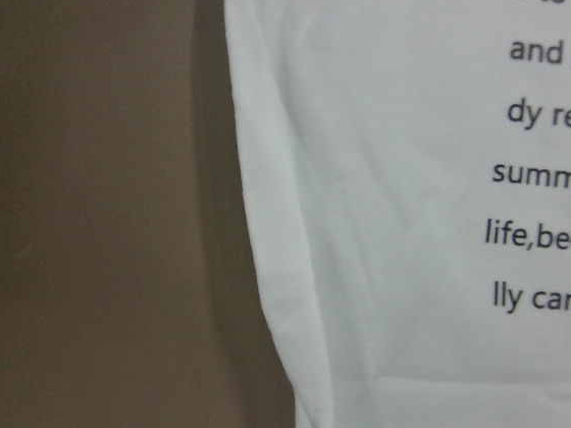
For the log: distance between the spot at (107, 66) and the spot at (24, 185)? (Unit: inches)
2.0in
Camera distance of the spot at (563, 303)? (Unit: inches)
7.5in
Estimate how far from the lens the spot at (462, 94) is. (Unit: inches)
7.2in
